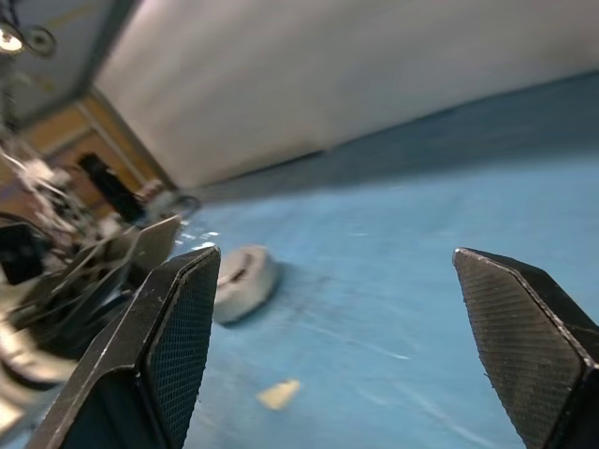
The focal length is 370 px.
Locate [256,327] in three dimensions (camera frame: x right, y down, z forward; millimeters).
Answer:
(-36, 95, 343)

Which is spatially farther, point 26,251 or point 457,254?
point 26,251

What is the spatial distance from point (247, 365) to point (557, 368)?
273 millimetres

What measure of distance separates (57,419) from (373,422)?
188 millimetres

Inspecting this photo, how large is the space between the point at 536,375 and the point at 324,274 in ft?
0.954

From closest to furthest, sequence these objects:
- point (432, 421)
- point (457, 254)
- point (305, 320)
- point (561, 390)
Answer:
point (561, 390), point (457, 254), point (432, 421), point (305, 320)

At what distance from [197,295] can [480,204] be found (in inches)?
11.75

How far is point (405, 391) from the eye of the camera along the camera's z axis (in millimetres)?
209

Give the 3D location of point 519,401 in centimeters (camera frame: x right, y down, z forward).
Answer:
(4.6, 3.6, 7.4)

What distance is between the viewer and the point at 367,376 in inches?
9.10

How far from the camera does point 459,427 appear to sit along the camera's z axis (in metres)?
0.178

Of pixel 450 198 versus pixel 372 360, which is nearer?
pixel 372 360

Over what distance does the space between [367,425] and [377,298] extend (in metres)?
0.103

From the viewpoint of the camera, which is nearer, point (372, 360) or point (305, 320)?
point (372, 360)

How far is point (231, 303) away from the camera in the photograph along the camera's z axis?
0.367 m

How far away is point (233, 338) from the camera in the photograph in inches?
13.81

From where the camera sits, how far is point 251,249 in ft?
1.348

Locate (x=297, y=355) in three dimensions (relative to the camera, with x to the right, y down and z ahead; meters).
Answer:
(0.002, 0.100, 0.284)

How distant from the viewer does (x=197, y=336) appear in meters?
0.083

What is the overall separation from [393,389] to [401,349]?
0.028 meters

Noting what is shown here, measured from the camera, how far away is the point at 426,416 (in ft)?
0.627

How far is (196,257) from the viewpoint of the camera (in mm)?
92

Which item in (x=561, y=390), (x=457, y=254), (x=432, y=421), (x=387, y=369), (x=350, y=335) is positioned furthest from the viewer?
(x=350, y=335)
